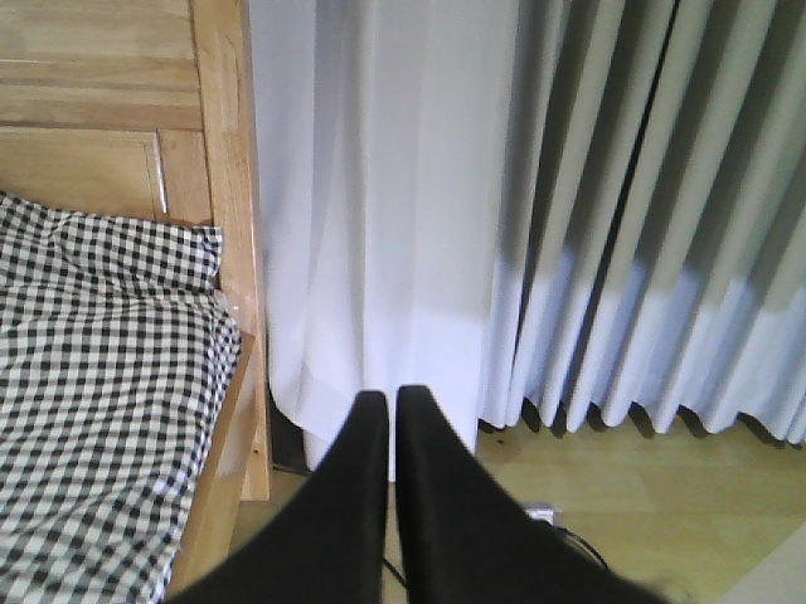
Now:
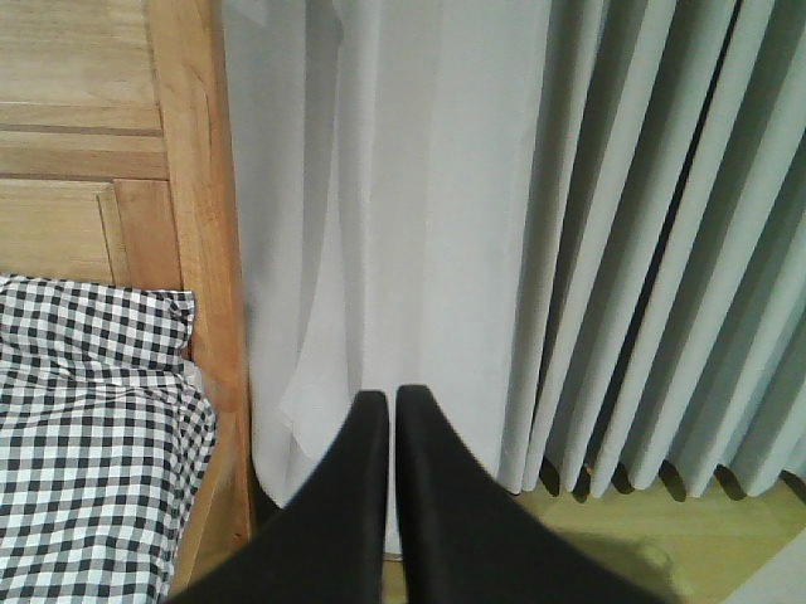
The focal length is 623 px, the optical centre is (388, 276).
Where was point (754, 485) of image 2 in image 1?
[714, 423]
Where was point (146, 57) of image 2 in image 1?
[188, 26]
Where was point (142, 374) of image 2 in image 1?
[181, 293]
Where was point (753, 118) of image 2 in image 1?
[701, 87]
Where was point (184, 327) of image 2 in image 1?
[214, 258]
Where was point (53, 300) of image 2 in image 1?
[107, 231]
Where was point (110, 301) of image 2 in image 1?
[153, 233]
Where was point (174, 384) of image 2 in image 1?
[207, 302]
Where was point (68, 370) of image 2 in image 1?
[120, 288]
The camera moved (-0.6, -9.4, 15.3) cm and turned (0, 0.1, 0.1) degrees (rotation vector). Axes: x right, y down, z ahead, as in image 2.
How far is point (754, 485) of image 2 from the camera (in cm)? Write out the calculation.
Match in image 1: (714, 423)
Lens distortion: small
Without the rotation = (714, 423) rotated by (0, -0.1, -0.1) degrees = (713, 422)
Parallax in y = 422 - 485 = -63 px
Pixels from centre = 422 - 276 = 146 px
Depth = (focal length × move down - pixels from centre × move ahead) / parallax = (623 × (-9.4) - 146 × 15.3) / (-63) = (-5856.2 - 2233.8) / (-63) = -8090 / (-63) = 128.4 cm
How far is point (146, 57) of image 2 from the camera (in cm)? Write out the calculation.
Match in image 1: (188, 26)
Lens distortion: small
Without the rotation = (188, 26) rotated by (0, -0.1, -0.1) degrees = (186, 26)
Parallax in x = 186 - 146 = 40 px
Pixels from centre = 186 - 388 = -202 px
Depth = (focal length × move right - pixels from centre × move ahead) / parallax = (623 × (-0.6) - (-202) × 15.3) / 40 = (-373.8 - (-3090.6)) / 40 = 2716.8 / 40 = 67.9 cm
